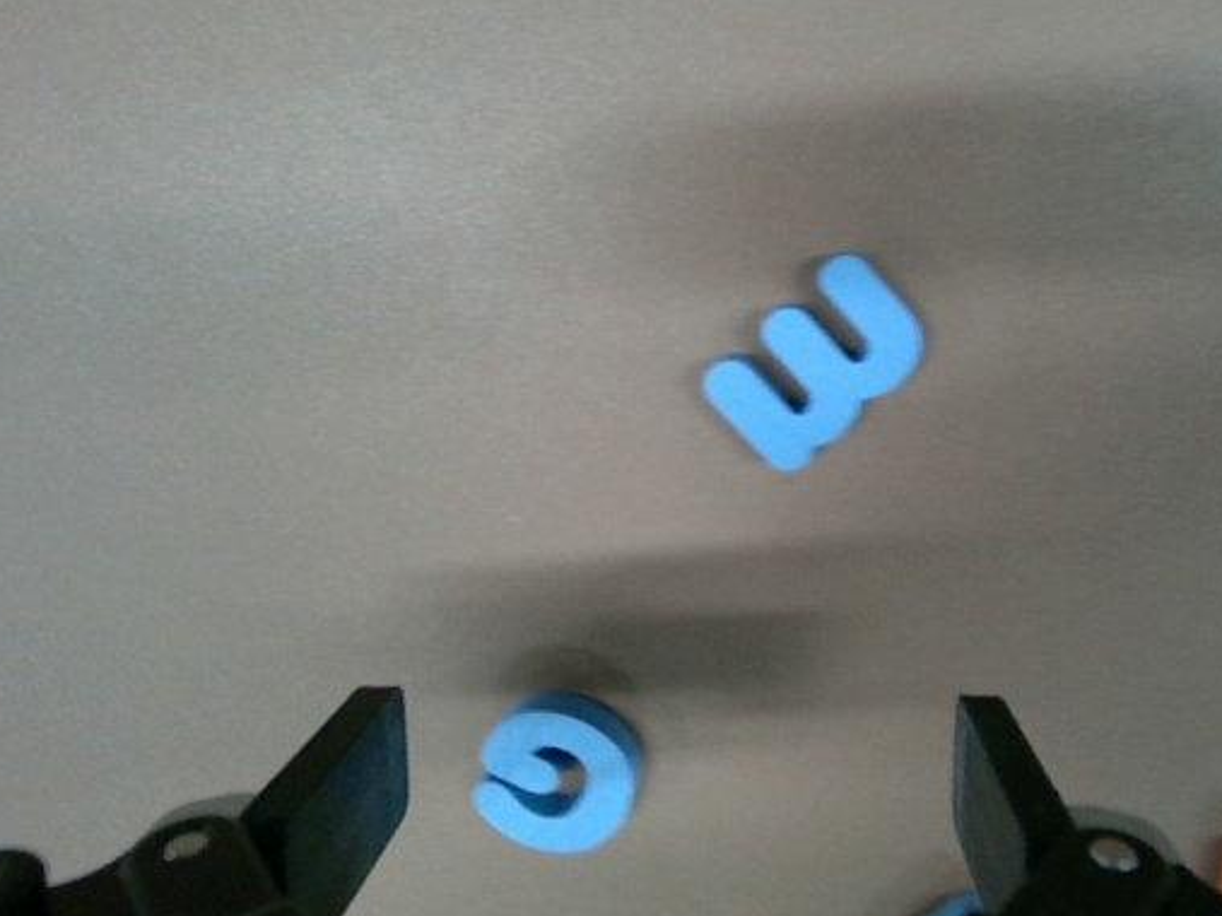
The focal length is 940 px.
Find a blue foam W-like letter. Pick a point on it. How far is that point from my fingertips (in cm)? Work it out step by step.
Where the fingertips would meet: at (681, 739), depth ≈ 16.4 cm
Blue foam W-like letter: at (837, 377), depth ≈ 16.7 cm
Ahead = object depth - fingertip depth = 16.7 - 16.4 = 0.3 cm
Right of the fingertips ≈ 2.8 cm
Down from the fingertips ≈ -6.4 cm
Distance = √(ahead² + right² + down²) = √(0.3² + 2.8² + (-6.4)²) = 7.0 cm
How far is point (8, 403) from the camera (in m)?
0.182
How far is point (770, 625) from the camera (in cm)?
18.5
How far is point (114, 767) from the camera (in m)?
0.198
